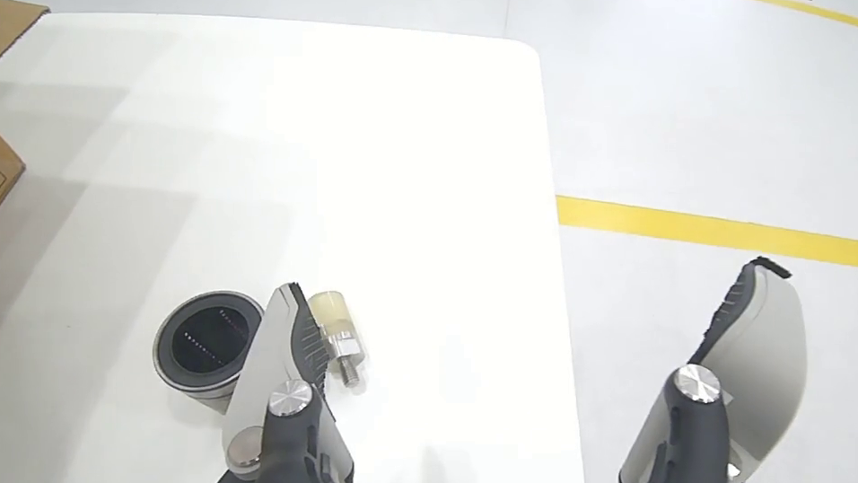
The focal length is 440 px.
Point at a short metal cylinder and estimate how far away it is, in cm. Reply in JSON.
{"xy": [202, 343], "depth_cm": 21.5}
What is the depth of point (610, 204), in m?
1.213
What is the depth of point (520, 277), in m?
0.320
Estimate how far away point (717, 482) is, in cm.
7.2
